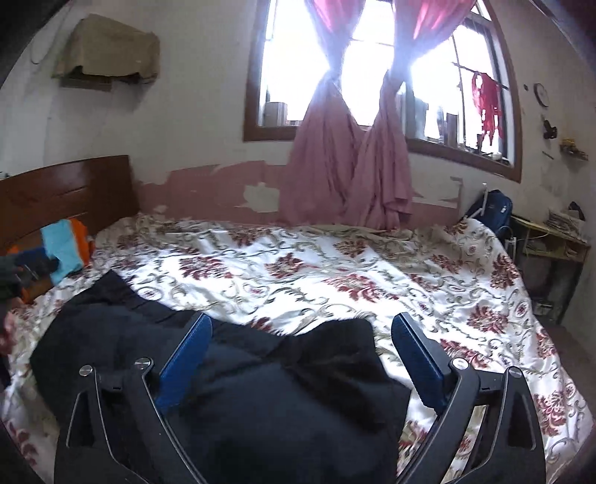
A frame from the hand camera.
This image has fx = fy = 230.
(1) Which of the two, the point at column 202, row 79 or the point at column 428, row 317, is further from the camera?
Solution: The point at column 202, row 79
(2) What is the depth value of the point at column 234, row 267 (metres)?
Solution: About 0.713 m
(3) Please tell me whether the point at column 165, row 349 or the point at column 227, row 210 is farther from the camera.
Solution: The point at column 227, row 210
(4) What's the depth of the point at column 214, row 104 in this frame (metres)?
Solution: About 1.139 m
